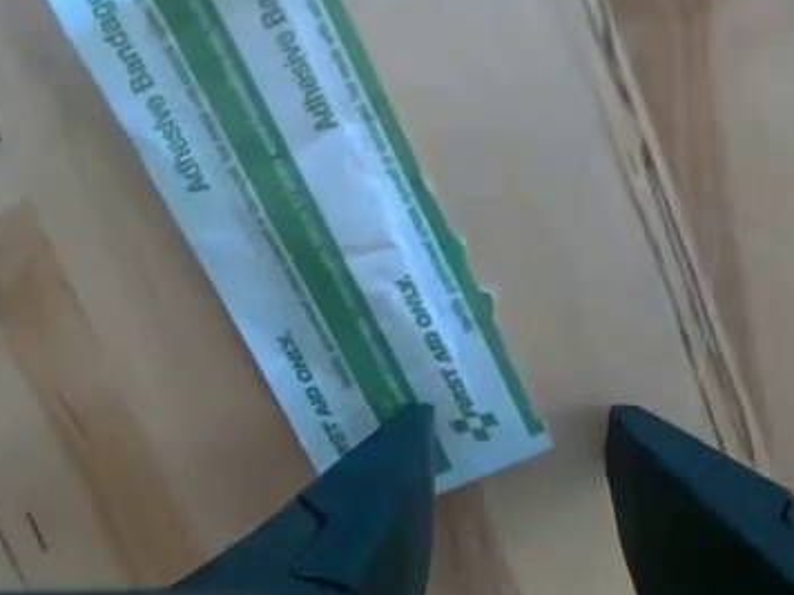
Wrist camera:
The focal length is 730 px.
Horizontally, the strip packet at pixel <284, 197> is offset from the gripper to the left.
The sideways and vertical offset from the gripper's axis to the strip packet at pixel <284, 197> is 0.035 m left and 0.034 m up.
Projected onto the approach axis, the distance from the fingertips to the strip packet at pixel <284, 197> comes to 0.008 m.
